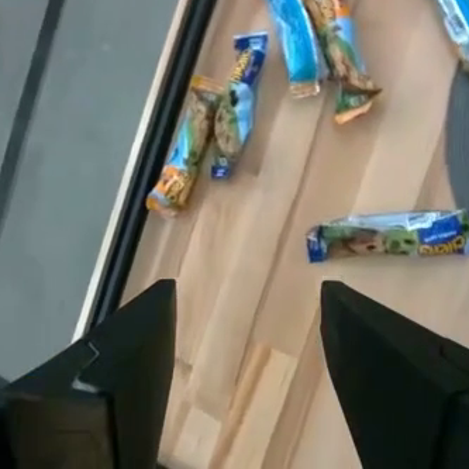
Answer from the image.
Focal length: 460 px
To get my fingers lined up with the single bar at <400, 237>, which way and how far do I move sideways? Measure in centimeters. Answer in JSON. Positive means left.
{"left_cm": -13.4}
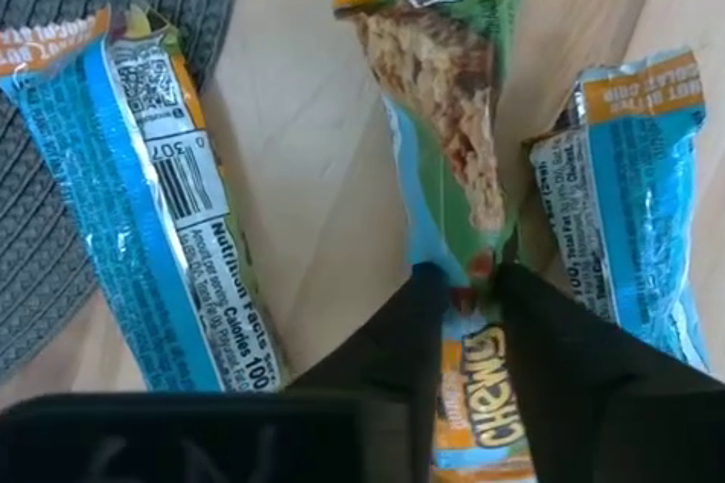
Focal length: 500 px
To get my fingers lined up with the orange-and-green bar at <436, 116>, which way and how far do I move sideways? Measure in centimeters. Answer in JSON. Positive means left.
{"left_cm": 1.0}
